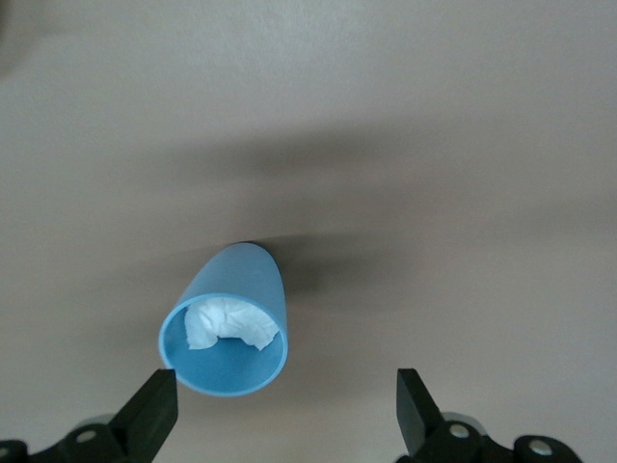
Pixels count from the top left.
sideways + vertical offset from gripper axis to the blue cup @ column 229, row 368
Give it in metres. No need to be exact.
0.05 metres left, 0.04 metres down
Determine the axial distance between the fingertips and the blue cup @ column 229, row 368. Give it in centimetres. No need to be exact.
9 centimetres
